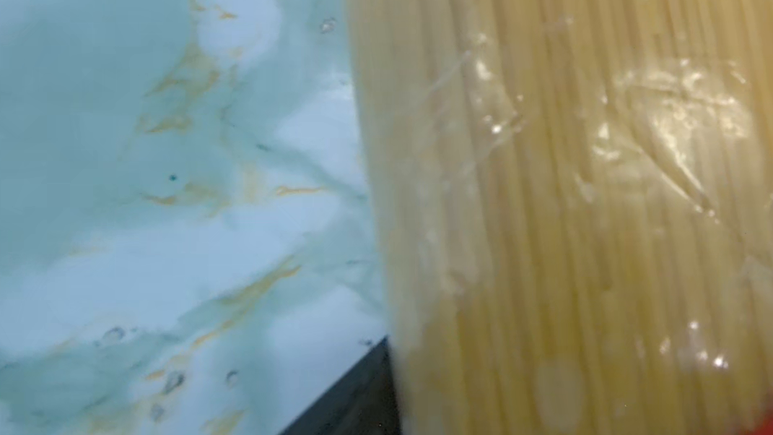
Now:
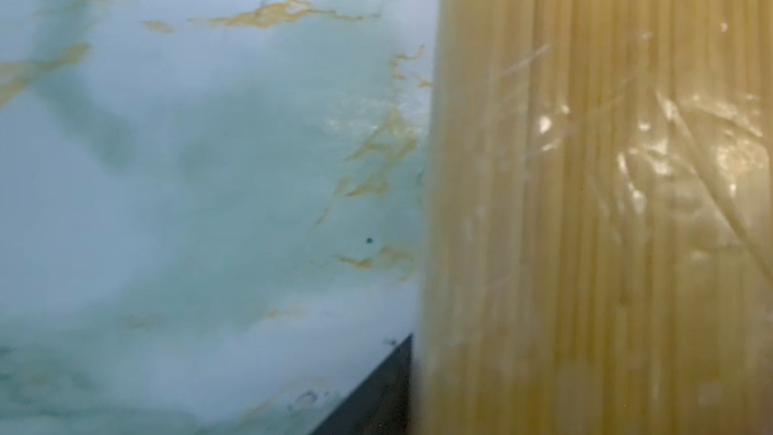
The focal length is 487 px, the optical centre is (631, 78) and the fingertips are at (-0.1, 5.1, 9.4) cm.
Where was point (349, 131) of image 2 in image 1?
[148, 66]
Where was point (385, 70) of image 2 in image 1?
[184, 2]
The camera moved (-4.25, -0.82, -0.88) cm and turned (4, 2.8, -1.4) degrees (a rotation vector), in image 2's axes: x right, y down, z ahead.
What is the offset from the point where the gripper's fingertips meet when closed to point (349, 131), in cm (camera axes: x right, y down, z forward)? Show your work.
In image 1: (148, 66)
Lens distortion: small
Corrected for the turn = (148, 66) rotated by (-4, -2.8, 1.4) degrees = (98, 88)
Disparity in x = 98 − 349 = -251 px
Pixels from centre = 98 − 631 = -533 px
Depth = (focal length × move right − pixels from centre × move ahead) / disparity = (487 × (-4.25) − (-533) × (-0.88)) / (-251) = (-2069.75 − 469.04) / (-251) = -2538.79 / (-251) = 10.1 cm
Right of the camera = (x − centre x) × depth / focal length = (349 − 631) × 10.1 / 487 = -5.8 cm
Down from the camera = (y − centre y) × depth / focal length = (131 − 78) × 10.1 / 487 = 1.1 cm
Offset = (right, down, depth) − fingertips = (-5.8, 1.1, 10.1) − (-0.1, 5.1, 9.4) = (-5.7, -4.0, 0.7) cm
Between the fingers? no
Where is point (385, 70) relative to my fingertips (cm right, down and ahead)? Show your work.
In image 1: (184, 2)
Lens distortion: small
Corrected for the turn = (184, 2) rotated by (-4, -2.8, 1.4) degrees = (144, 22)
Disparity in x = 144 − 385 = -241 px
Pixels from centre = 144 − 631 = -487 px
Depth = (focal length × move right − pixels from centre × move ahead) / disparity = (487 × (-4.25) − (-487) × (-0.88)) / (-241) = (-2069.75 − 428.56) / (-241) = -2498.31 / (-241) = 10.4 cm
Right of the camera = (x − centre x) × depth / focal length = (385 − 631) × 10.4 / 487 = -5.3 cm
Down from the camera = (y − centre y) × depth / focal length = (70 − 78) × 10.4 / 487 = -0.2 cm
Offset = (right, down, depth) − fingertips = (-5.3, -0.2, 10.4) − (-0.1, 5.1, 9.4) = (-5.2, -5.3, 1.0) cm
Between the fingers? no
